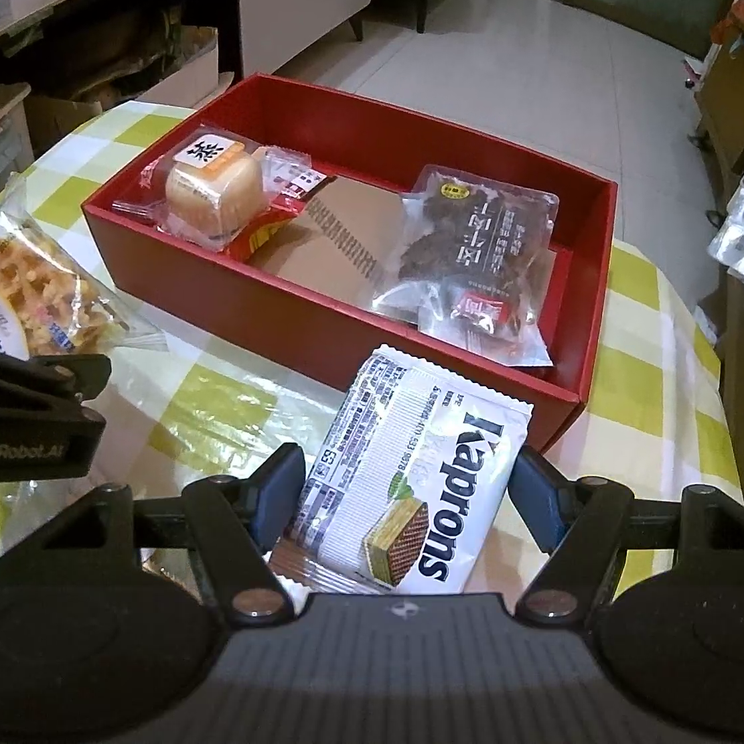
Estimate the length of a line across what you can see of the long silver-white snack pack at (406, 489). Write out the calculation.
True size ≈ 5.1 cm
Endpoints: (319, 452), (490, 525)
Size in the image = √((490 − 319)² + (525 − 452)²) = 186 px
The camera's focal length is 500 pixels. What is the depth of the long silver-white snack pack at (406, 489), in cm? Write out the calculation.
Depth = focal length × true size ÷ size in the image = 500 × 5.1 ÷ 186 = 13.7 cm
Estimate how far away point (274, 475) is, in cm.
11.2
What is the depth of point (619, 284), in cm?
34.8
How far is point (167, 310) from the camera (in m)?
0.280
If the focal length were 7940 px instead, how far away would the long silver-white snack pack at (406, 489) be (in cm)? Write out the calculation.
Depth = focal length × true size ÷ size in the image = 7940 × 5.1 ÷ 186 = 217.7 cm
